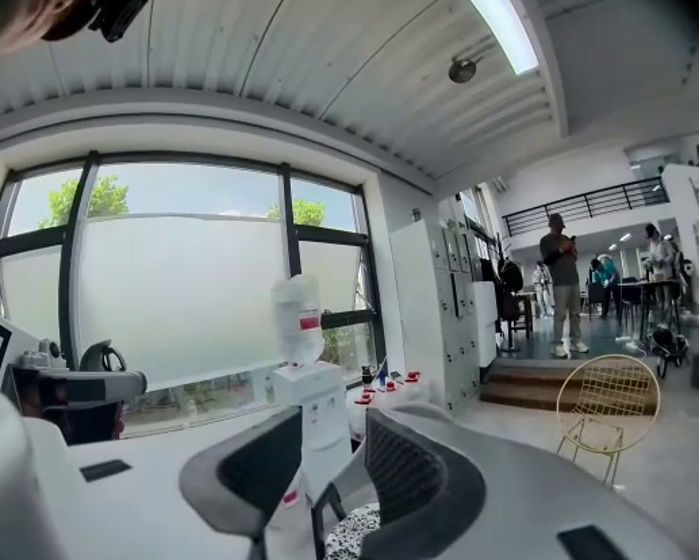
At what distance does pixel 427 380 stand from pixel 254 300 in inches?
61.95

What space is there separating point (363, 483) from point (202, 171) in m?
2.16

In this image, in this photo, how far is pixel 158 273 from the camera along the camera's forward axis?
1.07 m

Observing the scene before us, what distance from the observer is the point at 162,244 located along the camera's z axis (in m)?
1.11

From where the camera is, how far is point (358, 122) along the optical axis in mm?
1694

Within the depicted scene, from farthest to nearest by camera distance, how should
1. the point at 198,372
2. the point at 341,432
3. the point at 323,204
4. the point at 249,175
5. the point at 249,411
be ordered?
the point at 323,204 → the point at 249,175 → the point at 249,411 → the point at 198,372 → the point at 341,432

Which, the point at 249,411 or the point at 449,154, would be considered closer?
the point at 249,411

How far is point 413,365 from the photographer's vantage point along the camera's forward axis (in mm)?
1718

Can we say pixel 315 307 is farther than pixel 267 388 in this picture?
No

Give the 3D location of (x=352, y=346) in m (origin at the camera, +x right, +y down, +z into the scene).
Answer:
(0.031, 0.674, 1.991)

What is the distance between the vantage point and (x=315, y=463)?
31.24 inches

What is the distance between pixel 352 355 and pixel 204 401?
4.528 feet

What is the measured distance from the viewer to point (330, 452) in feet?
2.78

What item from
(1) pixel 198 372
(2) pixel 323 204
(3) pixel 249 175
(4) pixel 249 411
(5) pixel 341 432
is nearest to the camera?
(5) pixel 341 432

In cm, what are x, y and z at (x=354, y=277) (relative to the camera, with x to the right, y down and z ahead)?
(5.6, -2.2, 210.5)

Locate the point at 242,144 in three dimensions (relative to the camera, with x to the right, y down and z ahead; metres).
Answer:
(-0.818, -1.100, 1.380)

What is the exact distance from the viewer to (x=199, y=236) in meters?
1.28

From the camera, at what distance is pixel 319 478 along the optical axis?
0.78 m

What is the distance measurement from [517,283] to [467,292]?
3.969 feet

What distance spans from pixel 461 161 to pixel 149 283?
3.38 m

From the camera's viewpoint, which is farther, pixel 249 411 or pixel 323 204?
pixel 323 204

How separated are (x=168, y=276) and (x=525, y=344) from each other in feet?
13.66

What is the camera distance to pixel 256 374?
4.459ft
